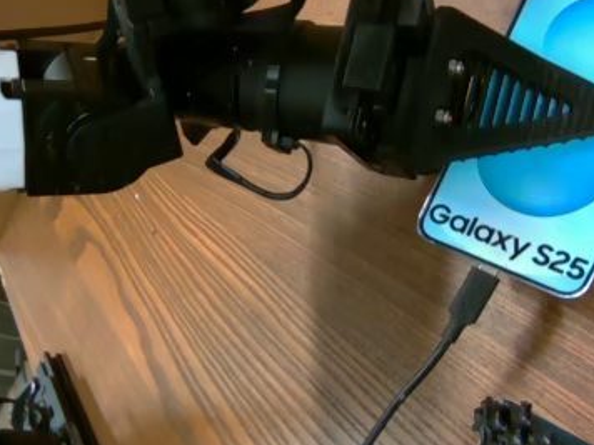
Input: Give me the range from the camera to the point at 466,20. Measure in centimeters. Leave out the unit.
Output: 22.5
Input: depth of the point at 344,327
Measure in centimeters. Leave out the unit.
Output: 32.4
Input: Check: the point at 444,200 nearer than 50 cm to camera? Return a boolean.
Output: true
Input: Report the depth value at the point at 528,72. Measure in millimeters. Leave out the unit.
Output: 229
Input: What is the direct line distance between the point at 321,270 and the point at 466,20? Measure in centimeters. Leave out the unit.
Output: 17.5
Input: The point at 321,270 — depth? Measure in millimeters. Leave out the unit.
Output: 350
